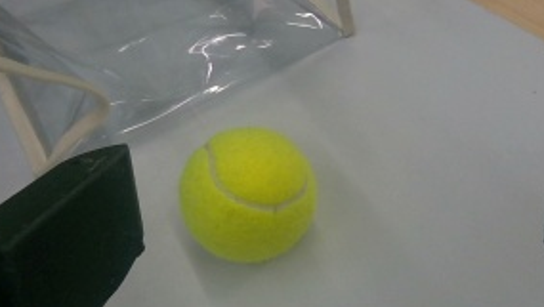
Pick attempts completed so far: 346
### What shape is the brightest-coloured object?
It is round, like a sphere.

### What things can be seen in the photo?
Tennis ball, clear plastic bag with beige trim, dark green gripper part, pale surface

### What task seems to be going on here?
The gripper seems to be moving in to pick up a tennis ball.

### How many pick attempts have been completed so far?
346 pick attempts have been completed so far.

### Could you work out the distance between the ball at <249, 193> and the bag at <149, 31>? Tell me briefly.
Roughly 239 mm in a straight line.

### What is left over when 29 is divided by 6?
A remainder of 5

